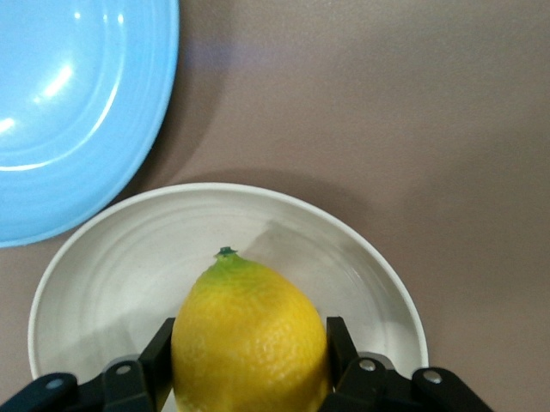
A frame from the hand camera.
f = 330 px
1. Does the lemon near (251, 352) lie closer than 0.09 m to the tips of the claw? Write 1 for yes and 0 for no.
1
